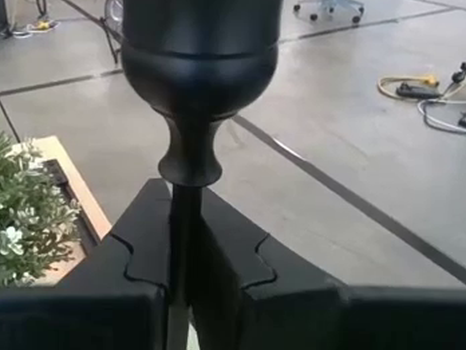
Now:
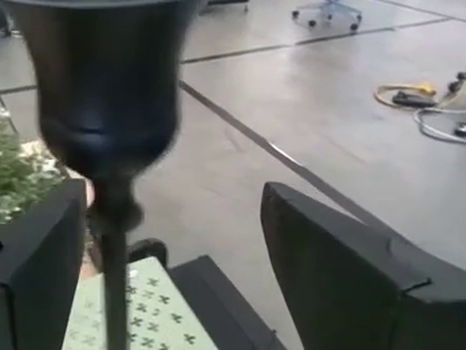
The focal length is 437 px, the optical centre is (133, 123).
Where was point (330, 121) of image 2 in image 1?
[333, 115]
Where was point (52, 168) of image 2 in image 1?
[39, 165]
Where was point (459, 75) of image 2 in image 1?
[463, 65]
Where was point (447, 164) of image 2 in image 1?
[453, 155]
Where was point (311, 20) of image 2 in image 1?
[312, 14]
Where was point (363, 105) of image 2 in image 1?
[367, 98]
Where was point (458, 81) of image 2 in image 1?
[462, 71]
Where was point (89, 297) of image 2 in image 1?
hidden
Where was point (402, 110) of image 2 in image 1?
[406, 102]
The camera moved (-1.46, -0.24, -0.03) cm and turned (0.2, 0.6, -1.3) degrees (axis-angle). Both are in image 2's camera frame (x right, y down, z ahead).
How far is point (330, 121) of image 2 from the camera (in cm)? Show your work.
Same point in image 1: (333, 115)
Lens distortion: small
Corrected for the turn = (333, 115) rotated by (-0.2, -0.6, 1.3) degrees = (328, 121)
Parallax in x = 328 - 330 = -2 px, too small to triangulate
Depth by eye ≈ 255.5 cm
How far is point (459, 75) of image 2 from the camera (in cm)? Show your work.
Same point in image 1: (463, 65)
Lens distortion: small
Corrected for the turn = (463, 65) rotated by (-0.2, -0.6, 1.3) degrees = (457, 74)
Parallax in x = 457 - 459 = -2 px, too small to triangulate
Depth by eye ≈ 288.0 cm
